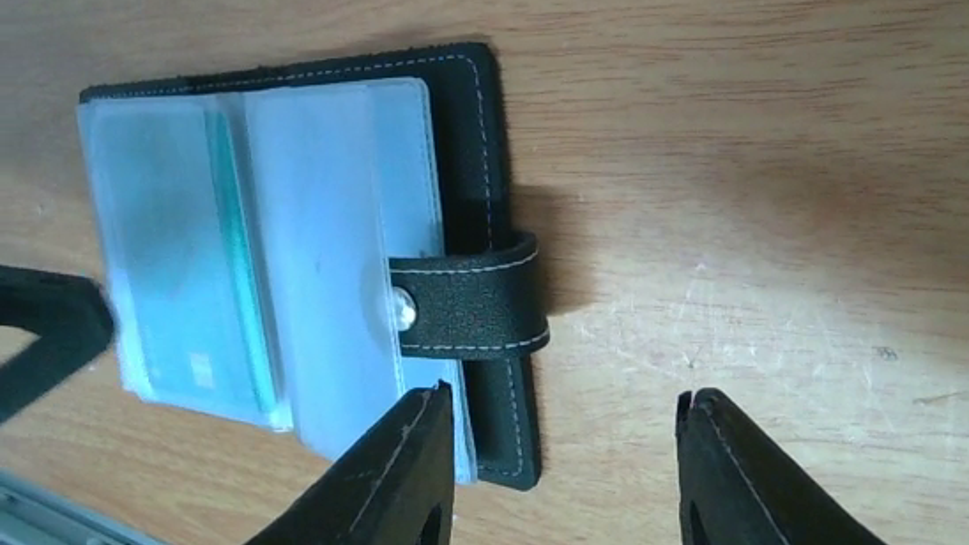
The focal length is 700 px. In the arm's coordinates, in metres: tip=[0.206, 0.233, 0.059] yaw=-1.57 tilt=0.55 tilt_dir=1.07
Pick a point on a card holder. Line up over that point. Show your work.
Card holder: at (478, 315)
Spot straight below the gripper: (686, 305)
Gap right in the image ≈ -0.037 m
Gap up in the image ≈ -0.002 m
Image right, in the arm's axes = (cos(yaw), sin(yaw)) = (cos(-1.57), sin(-1.57)) = (0.001, -1.000)
Image up, in the arm's axes = (-sin(yaw), cos(yaw)) = (1.000, 0.001)
Move = gap right · image right + gap up · image up = -0.037 · (0.001, -1.000) + (-0.002) · (1.000, 0.001) = (-0.002, 0.037) m
Goal = tip + move = (0.206, 0.233) + (-0.002, 0.037) = (0.204, 0.270) m
Distance to move = √((-0.002)² + 0.037²) = 0.037 m
Already lined up (within 0.02 m)? 0.037 ≥ 0.02, so no
